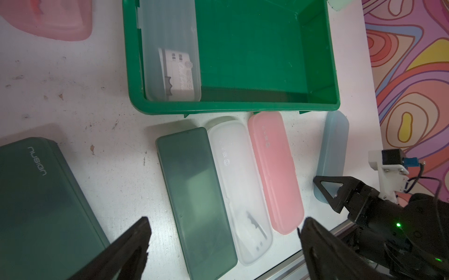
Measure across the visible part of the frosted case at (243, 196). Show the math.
Real span ≈ 21.5 cm
Edges: (225, 121), (258, 258)
Span in the image = √((258 − 225)² + (258 − 121)²) = 141 px
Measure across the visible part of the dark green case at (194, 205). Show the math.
Real span ≈ 6.8 cm
Edges: (173, 211), (222, 199)
Span in the image = √((222 − 173)² + (211 − 199)²) = 50 px
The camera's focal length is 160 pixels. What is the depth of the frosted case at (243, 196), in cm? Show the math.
Depth = focal length × real span / span in the image = 160 × 21.5 / 141 = 24.4 cm
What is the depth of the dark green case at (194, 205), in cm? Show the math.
Depth = focal length × real span / span in the image = 160 × 6.8 / 50 = 21.8 cm
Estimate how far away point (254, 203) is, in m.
0.262
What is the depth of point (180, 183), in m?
0.202
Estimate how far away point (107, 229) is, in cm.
18.2
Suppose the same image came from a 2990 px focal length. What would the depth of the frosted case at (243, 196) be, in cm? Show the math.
Depth = focal length × real span / span in the image = 2990 × 21.5 / 141 = 455.9 cm
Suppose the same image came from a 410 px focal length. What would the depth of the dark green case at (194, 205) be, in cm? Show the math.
Depth = focal length × real span / span in the image = 410 × 6.8 / 50 = 55.8 cm
